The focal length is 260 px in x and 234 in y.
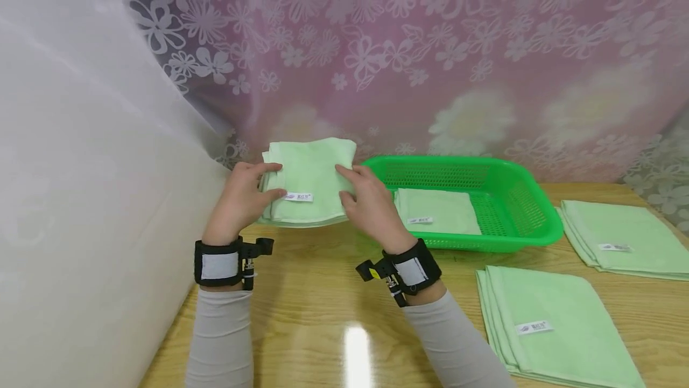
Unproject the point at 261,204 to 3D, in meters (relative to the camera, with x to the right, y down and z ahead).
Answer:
(-0.110, 0.015, 0.364)

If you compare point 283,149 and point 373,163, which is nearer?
point 283,149

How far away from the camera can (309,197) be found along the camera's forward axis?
0.442 metres

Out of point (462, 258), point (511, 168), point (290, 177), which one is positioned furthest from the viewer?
point (511, 168)

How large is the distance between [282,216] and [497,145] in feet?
1.706

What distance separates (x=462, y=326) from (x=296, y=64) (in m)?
0.497

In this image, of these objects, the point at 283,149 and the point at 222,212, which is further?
the point at 283,149

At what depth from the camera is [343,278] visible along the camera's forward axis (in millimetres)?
510

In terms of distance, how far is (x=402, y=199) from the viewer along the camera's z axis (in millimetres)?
627

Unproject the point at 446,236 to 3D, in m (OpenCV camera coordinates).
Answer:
(0.204, 0.090, 0.495)

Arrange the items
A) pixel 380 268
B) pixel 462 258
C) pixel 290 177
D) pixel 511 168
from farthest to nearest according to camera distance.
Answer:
pixel 511 168 > pixel 462 258 > pixel 290 177 > pixel 380 268

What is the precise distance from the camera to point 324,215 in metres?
0.431

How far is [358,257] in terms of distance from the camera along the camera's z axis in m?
0.548

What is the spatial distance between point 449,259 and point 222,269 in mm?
424

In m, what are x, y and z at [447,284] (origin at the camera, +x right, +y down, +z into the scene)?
(0.203, 0.188, 0.486)

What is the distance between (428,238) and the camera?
49.7 centimetres

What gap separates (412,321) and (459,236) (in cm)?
23.1

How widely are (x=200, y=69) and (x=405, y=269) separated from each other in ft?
1.558

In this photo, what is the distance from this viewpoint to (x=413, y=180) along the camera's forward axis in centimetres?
67.9

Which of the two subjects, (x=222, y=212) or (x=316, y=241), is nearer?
(x=222, y=212)

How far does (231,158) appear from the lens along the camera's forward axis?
0.639m

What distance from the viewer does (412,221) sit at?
0.578 m

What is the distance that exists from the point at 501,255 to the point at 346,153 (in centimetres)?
39.0
